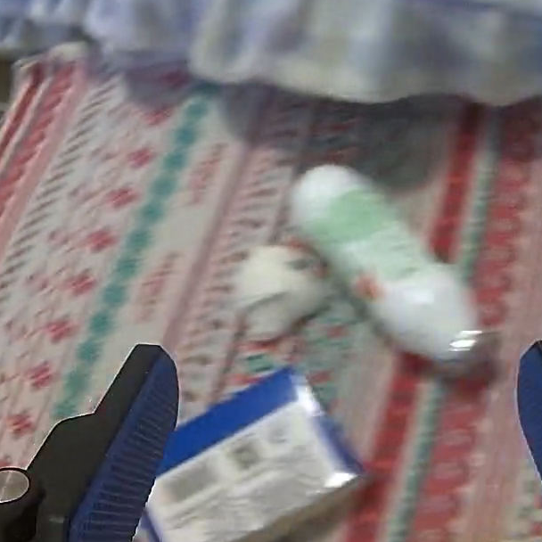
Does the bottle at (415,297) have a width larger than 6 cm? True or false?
False.
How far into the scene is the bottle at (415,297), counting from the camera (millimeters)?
270
